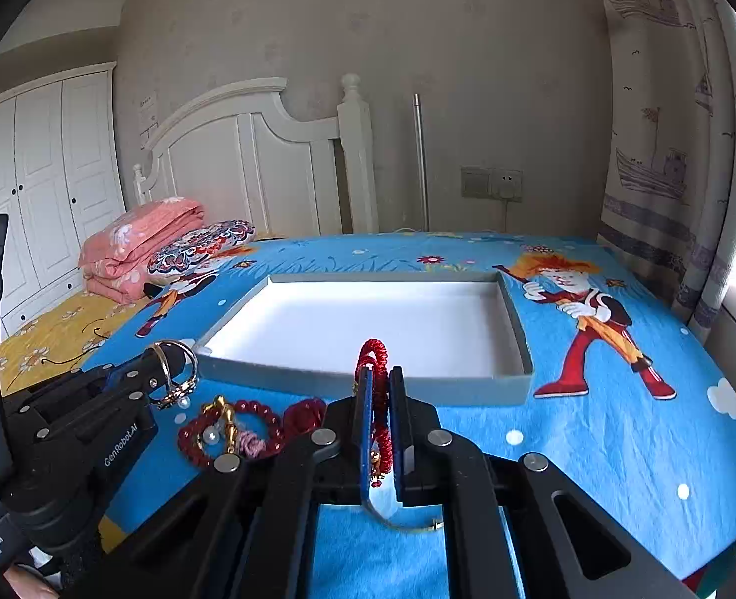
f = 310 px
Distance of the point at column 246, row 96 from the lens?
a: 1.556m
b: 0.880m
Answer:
b
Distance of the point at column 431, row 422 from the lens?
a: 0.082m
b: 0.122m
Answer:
a
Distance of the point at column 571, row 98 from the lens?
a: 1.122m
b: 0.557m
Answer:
b
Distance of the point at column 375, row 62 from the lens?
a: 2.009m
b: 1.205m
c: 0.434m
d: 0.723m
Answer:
d
